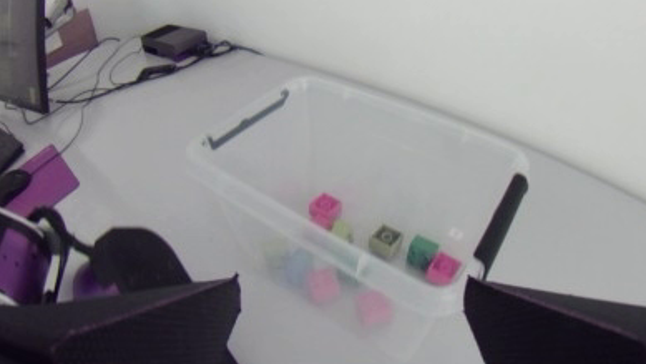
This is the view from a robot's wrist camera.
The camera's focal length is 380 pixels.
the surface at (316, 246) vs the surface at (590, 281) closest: the surface at (316, 246)
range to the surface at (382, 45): 716 millimeters
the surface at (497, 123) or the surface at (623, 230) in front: the surface at (623, 230)
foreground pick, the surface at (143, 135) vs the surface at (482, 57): the surface at (482, 57)
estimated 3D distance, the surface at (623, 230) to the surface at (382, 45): 559 millimeters
